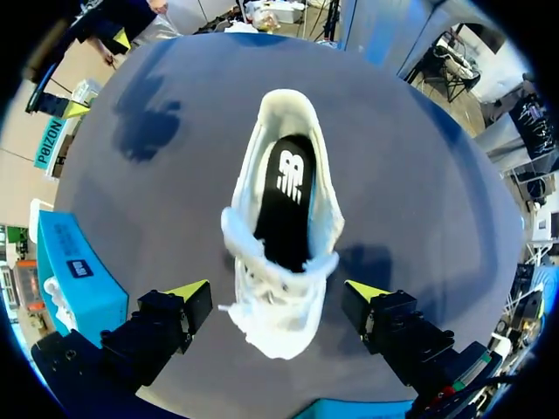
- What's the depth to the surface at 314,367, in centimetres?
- 21.1 cm
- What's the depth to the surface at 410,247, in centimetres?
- 21.9 cm
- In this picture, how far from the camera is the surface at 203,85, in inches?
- 10.7 in
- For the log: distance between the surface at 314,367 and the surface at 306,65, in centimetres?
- 52.1 cm
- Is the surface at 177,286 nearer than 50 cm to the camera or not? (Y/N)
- Y
